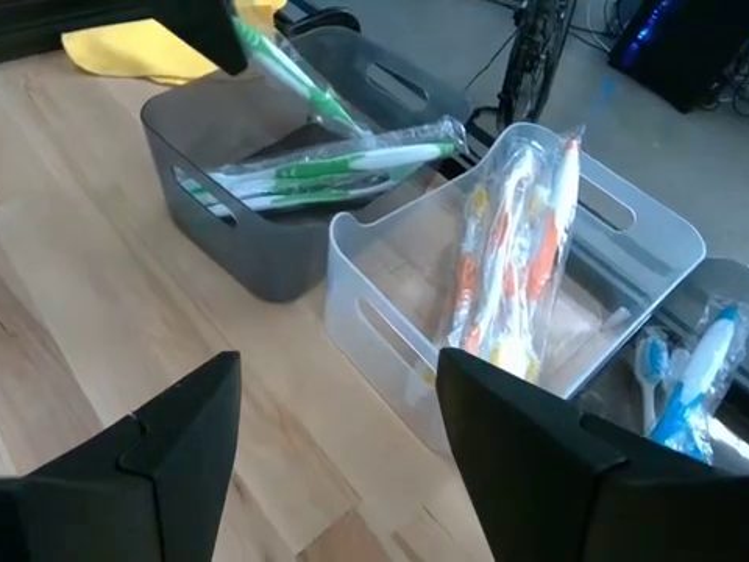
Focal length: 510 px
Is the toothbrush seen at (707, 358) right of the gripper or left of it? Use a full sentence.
For alignment with the toothbrush seen at (707, 358), the direction of travel is right.
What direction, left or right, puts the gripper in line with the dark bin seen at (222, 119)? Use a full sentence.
To bring the tool in line with the dark bin, nudge it left.
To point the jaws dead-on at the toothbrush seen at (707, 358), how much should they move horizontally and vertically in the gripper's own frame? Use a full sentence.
Aligning the claw with the toothbrush seen at (707, 358) in the gripper's own frame takes 21.1 cm right and 7.9 cm down.
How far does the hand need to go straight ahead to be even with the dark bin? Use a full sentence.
Along the tool axis, the dark bin sits beyond the tool tip by 32.5 cm.
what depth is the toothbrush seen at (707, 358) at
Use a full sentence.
Measured from the camera, the toothbrush seen at (707, 358) is 27.2 cm away.
